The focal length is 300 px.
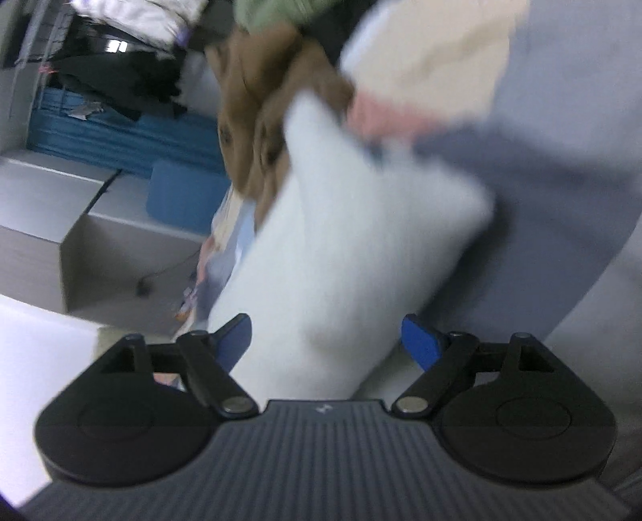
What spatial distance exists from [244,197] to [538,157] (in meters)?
0.53

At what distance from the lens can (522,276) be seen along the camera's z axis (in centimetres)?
12.8

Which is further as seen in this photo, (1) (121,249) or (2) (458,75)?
(1) (121,249)

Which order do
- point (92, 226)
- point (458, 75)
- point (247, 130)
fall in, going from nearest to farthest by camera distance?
point (458, 75), point (247, 130), point (92, 226)

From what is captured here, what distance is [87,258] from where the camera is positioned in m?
1.46

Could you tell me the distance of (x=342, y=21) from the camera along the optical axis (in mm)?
373

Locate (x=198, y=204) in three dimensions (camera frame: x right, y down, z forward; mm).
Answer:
(-731, -258, 1591)

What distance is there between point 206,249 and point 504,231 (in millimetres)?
961

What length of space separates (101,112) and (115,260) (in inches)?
47.46

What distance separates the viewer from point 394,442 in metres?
0.04

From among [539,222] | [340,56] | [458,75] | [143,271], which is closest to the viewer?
[539,222]

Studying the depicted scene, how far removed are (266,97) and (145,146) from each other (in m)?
2.06

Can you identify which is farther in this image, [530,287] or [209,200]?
[209,200]

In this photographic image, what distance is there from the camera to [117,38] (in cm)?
104.4

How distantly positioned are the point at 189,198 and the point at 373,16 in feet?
4.91

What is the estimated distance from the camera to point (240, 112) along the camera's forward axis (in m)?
0.47

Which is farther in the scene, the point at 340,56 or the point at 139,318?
the point at 139,318

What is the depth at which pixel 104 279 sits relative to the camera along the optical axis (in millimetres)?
1580

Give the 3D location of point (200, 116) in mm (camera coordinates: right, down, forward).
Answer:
(-1010, -1076, 2081)

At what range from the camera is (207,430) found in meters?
0.05

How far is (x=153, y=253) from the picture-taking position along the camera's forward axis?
1.64 meters

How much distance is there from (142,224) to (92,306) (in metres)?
0.61

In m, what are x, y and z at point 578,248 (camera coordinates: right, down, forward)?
(0.117, -0.001, 0.102)
